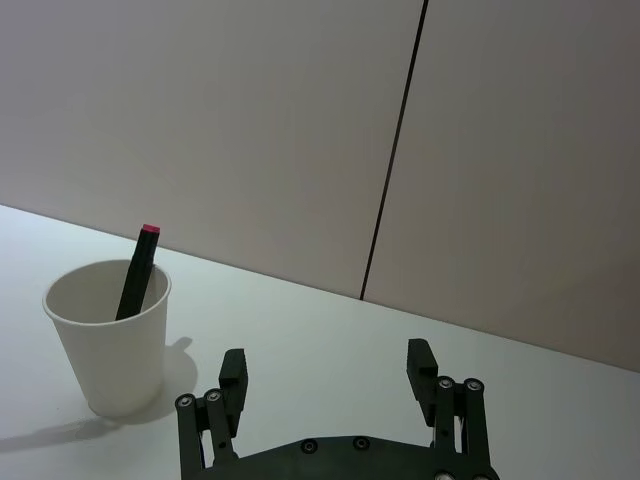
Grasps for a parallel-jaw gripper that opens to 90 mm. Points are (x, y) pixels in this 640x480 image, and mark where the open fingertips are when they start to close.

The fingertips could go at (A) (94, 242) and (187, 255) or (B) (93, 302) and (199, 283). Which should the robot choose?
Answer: B

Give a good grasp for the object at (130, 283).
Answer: [[80, 256], [179, 268]]

